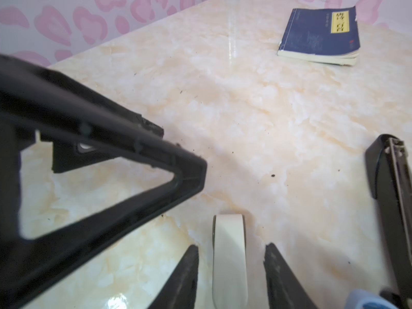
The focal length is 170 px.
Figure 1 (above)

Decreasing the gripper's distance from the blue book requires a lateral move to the right.
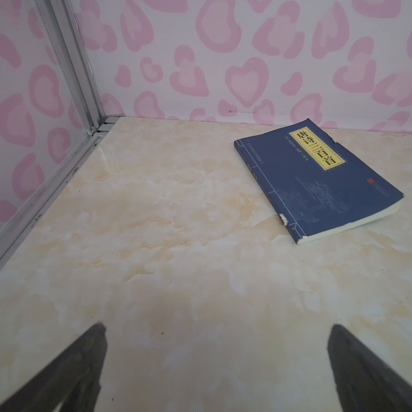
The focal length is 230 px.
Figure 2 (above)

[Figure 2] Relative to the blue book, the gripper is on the left.
